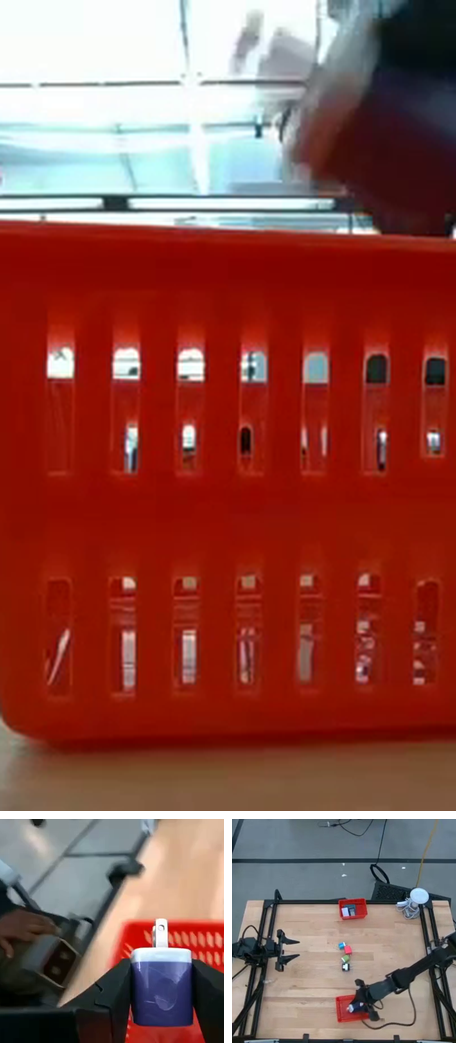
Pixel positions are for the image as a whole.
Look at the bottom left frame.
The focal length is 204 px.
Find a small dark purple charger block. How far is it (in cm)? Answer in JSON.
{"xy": [160, 988], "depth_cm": 8.8}
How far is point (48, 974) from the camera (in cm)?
19.8
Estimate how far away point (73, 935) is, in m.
0.23
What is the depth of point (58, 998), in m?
0.22
